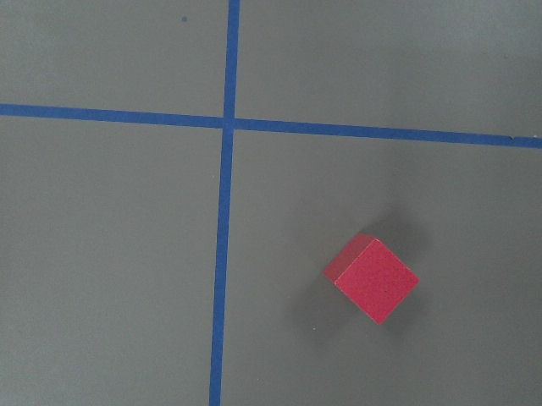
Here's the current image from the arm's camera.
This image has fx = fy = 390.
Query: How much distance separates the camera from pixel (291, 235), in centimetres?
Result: approx. 35.6 centimetres
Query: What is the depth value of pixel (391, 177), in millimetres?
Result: approx. 362 millimetres
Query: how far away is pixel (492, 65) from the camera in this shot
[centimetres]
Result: approx. 36.9 centimetres
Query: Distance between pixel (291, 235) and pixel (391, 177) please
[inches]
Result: approx. 4.2 inches
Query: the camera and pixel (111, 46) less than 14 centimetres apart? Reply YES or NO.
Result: NO
